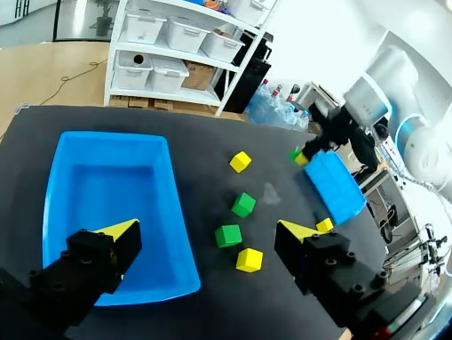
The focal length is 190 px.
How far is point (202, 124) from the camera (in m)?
0.477
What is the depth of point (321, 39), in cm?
182.9
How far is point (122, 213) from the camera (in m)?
0.251
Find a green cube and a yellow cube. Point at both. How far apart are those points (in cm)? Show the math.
Green cube: at (227, 235), depth ≈ 26.9 cm
Yellow cube: at (249, 262), depth ≈ 24.6 cm
Offset in the image plane ≈ 5.0 cm
Depth offset = 26.9 - 24.6 = 2.3 cm
Straight-line distance = √(offset in the image plane² + depth offset²) = √(5.0² + 2.3²) = 5.5 cm
